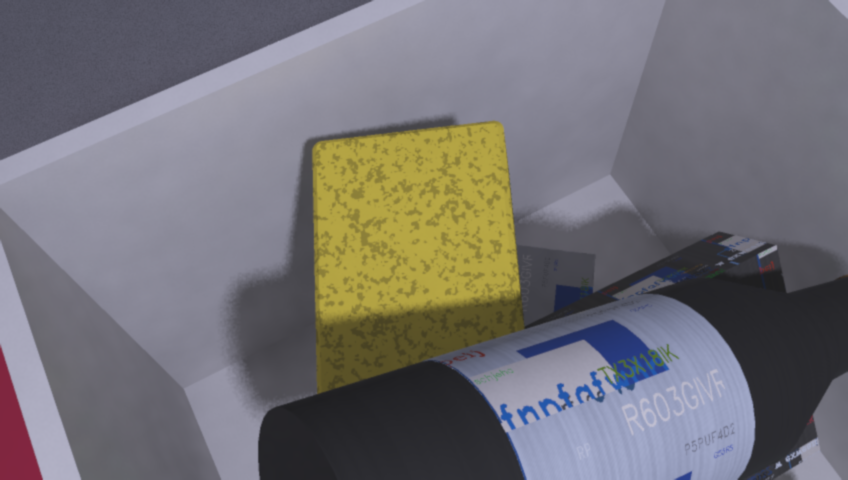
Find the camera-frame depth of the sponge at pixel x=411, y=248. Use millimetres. 276
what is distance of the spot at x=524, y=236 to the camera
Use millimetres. 493
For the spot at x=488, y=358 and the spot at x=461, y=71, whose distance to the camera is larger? spot at x=461, y=71
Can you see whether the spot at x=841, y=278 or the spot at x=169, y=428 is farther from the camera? spot at x=169, y=428
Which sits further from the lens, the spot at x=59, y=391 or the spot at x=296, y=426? spot at x=59, y=391
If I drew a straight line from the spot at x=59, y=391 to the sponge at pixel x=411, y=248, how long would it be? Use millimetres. 115
